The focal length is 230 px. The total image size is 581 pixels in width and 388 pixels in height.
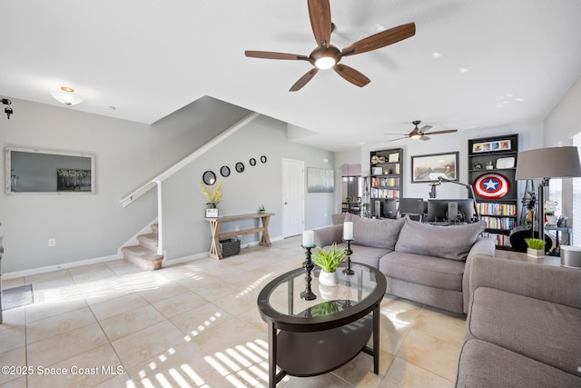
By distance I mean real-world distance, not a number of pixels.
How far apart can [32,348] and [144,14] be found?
9.00 ft

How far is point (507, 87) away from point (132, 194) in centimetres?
587

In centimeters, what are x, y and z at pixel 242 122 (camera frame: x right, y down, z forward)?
(-102, -153, 500)

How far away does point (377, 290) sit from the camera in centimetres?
173

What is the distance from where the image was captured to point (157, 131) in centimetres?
468

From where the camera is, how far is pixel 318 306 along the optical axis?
1.60m

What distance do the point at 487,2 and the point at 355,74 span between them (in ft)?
3.18

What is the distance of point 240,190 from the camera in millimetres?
5105

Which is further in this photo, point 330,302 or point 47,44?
point 47,44

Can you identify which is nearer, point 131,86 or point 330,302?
point 330,302

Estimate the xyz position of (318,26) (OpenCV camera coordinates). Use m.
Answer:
(0.19, -1.12, 1.57)

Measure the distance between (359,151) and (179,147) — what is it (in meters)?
5.18

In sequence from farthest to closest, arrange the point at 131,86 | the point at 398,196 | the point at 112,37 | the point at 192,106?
the point at 398,196
the point at 192,106
the point at 131,86
the point at 112,37

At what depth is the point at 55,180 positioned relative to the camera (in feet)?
12.0

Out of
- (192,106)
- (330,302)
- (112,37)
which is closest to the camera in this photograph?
(330,302)

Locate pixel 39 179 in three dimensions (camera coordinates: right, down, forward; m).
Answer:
(-3.77, -0.22, 3.52)

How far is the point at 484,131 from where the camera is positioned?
197 inches

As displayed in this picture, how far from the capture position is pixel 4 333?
6.68 feet

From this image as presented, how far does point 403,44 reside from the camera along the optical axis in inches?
83.4

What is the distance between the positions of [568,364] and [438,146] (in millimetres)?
5388

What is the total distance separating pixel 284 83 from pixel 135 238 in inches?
157

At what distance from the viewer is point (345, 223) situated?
2.23m

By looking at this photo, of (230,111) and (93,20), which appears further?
(230,111)
